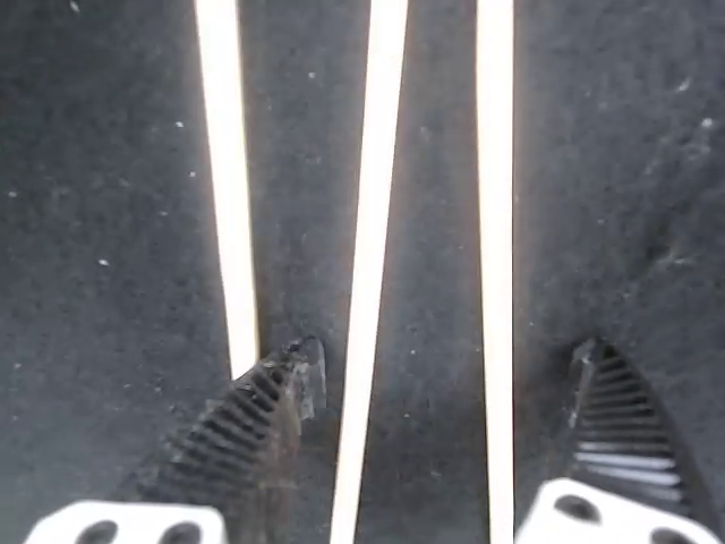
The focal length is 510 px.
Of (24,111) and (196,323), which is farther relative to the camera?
(196,323)

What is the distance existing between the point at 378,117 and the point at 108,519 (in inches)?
3.13

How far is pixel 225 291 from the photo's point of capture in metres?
0.12

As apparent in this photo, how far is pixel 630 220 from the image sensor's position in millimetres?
107

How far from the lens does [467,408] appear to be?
0.13m

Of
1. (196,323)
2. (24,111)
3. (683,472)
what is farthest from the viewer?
(196,323)

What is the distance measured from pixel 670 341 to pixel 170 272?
0.12 m

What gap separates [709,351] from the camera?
4.76 inches

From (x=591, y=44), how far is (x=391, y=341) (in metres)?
0.07

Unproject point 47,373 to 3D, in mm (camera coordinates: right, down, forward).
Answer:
(-78, 27, 131)

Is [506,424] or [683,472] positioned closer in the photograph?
[683,472]

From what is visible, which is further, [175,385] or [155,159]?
[175,385]

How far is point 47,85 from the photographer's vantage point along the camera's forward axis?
0.322ft

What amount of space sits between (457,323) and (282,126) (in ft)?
0.19

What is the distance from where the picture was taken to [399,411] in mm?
133

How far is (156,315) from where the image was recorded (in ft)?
0.40

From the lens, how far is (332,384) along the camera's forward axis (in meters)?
0.13

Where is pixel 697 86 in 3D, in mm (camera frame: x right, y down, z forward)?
(63, -33, 94)

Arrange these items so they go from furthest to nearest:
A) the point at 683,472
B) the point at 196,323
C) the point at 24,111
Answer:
the point at 196,323, the point at 24,111, the point at 683,472

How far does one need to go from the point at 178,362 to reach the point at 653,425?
10.2 centimetres

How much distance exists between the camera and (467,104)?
9.7cm

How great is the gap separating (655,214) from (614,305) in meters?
0.02

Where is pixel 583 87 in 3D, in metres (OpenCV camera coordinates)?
(0.042, -0.033, 0.095)
